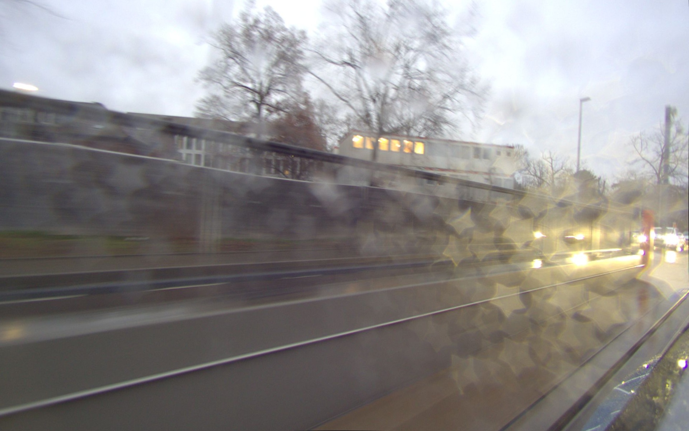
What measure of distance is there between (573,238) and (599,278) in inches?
40.2

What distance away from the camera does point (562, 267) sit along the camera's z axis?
17.8 ft

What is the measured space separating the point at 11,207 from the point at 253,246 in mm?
5579

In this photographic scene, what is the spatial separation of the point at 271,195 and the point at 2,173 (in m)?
6.60

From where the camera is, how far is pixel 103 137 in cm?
3030

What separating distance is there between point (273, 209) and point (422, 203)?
811 centimetres

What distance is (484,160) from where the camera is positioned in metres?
35.3

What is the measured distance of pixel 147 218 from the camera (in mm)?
9479

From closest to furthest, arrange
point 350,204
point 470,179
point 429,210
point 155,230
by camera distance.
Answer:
point 155,230 < point 350,204 < point 429,210 < point 470,179

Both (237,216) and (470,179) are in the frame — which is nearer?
(237,216)

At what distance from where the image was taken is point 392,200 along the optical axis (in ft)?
51.4

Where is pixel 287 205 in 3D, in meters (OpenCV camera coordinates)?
(-1.79, -0.19, 12.32)

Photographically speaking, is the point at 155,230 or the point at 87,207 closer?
the point at 87,207

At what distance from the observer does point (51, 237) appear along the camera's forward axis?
790cm

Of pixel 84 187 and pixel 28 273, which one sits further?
pixel 84 187

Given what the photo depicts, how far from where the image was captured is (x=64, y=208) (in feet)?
27.5

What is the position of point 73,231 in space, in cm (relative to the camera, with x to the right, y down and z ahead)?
(-637, 46, 853)

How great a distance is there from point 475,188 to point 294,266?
30.9 meters

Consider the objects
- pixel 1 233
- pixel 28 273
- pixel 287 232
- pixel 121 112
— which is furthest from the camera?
pixel 287 232

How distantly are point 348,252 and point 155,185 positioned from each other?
5.67m

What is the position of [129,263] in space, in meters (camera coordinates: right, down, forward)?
(-4.07, 0.97, 6.89)

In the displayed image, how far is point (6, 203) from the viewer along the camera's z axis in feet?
26.6

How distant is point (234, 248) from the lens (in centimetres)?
980
